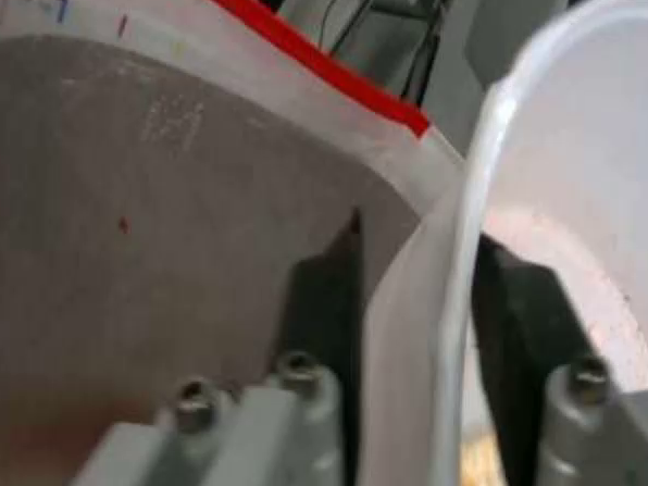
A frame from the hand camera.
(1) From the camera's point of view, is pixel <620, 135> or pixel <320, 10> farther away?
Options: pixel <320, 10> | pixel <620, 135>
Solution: pixel <320, 10>
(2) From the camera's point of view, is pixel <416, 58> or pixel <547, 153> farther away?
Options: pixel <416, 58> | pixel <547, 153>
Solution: pixel <416, 58>
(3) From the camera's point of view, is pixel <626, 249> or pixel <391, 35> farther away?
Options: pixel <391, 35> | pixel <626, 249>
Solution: pixel <391, 35>
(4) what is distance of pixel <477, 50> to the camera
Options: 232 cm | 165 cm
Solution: 165 cm
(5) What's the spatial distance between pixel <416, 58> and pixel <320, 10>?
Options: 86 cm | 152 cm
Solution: 86 cm
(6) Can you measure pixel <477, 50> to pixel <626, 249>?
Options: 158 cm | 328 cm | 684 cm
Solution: 158 cm
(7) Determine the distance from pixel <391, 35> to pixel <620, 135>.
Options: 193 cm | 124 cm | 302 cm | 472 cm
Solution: 193 cm
